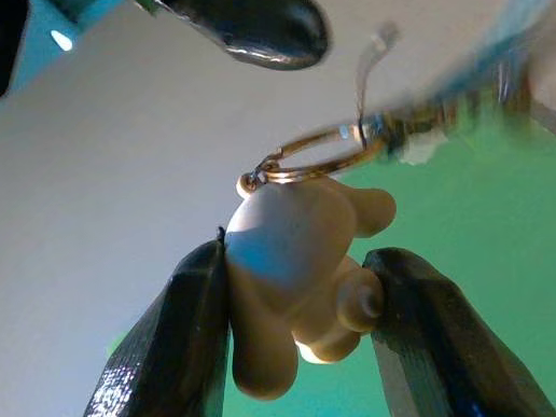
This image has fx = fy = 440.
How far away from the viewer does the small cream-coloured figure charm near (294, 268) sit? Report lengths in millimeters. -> 88 millimeters
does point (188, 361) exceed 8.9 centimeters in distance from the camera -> no
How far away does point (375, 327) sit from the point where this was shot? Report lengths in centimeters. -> 8.9 centimeters
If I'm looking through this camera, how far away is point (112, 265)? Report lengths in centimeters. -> 52.2 centimeters
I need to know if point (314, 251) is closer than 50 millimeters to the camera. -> no
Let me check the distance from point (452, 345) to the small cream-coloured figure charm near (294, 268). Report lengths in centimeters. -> 3.3 centimeters
